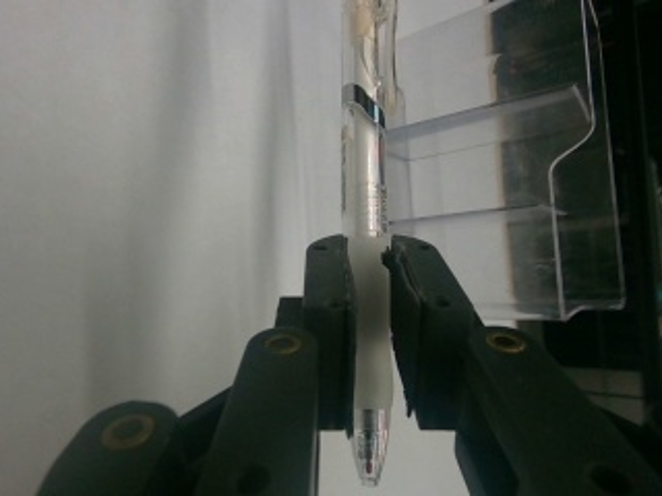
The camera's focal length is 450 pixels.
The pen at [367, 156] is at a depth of 3.8 inches.
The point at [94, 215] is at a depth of 4.6 inches.
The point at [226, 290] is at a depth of 6.0 inches.
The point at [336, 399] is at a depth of 3.1 inches.
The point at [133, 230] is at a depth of 5.0 inches.
